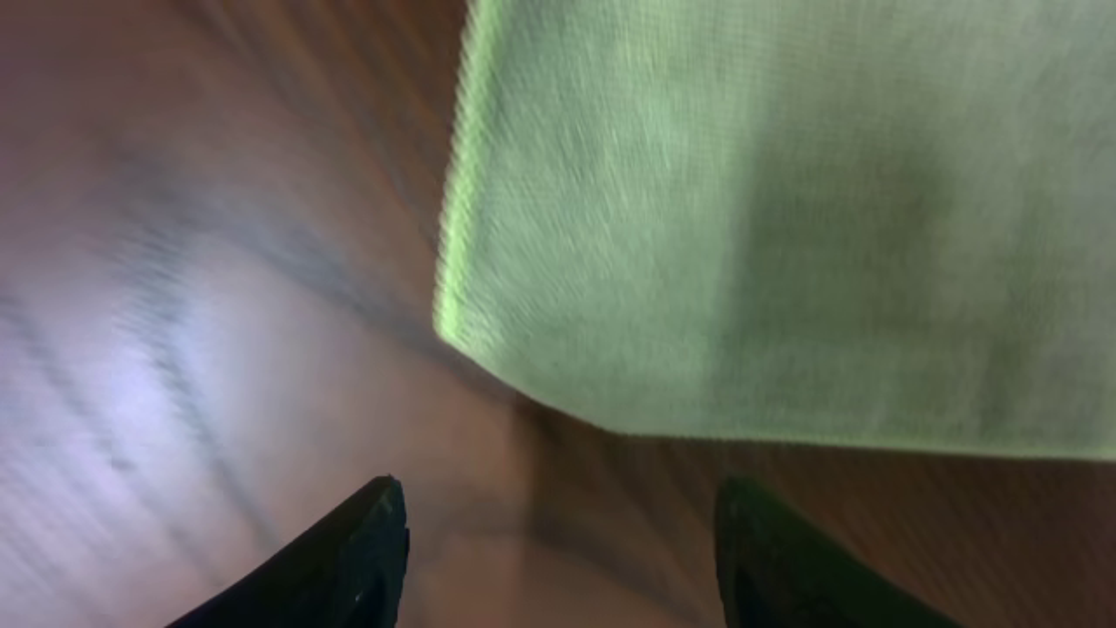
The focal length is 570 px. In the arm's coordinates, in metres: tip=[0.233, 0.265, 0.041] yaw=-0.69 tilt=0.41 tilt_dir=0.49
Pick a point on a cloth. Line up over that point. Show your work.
Cloth: at (780, 218)
Where the gripper would land: (521, 435)
Gap right in the image ≈ 0.069 m
Gap up in the image ≈ 0.057 m
Image right, in the arm's axes = (cos(yaw), sin(yaw)) = (cos(-0.69), sin(-0.69)) = (0.771, -0.637)
Image up, in the arm's axes = (-sin(yaw), cos(yaw)) = (0.637, 0.771)
Move = gap right × image right + gap up × image up = 0.069 × (0.771, -0.637) + 0.057 × (0.637, 0.771) = (0.090, 0.000) m
Target = tip + move = (0.233, 0.265) + (0.090, 0.000) = (0.323, 0.265) m
Distance to move = √(0.090² + 0.000²) = 0.090 m
Lined up to begin with (within 0.02 m)? 0.090 ≥ 0.02, so no
